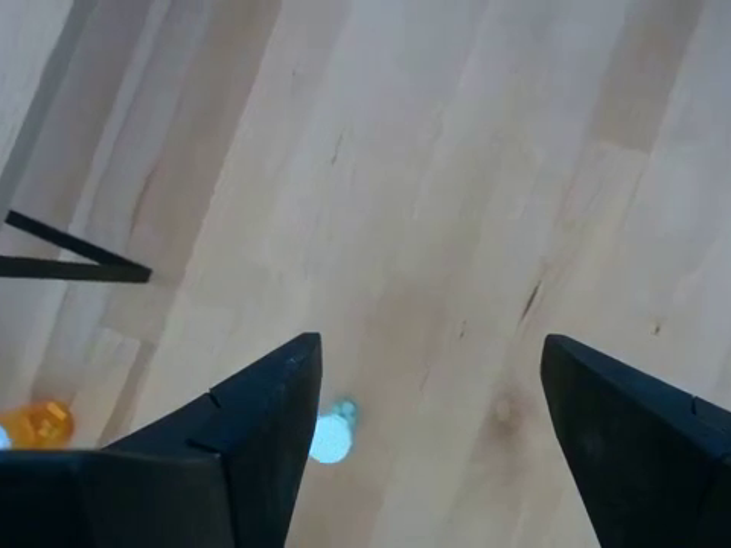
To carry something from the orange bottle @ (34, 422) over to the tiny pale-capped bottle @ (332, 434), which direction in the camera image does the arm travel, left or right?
Right.
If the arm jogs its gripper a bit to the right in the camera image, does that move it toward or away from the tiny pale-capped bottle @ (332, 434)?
Away from.
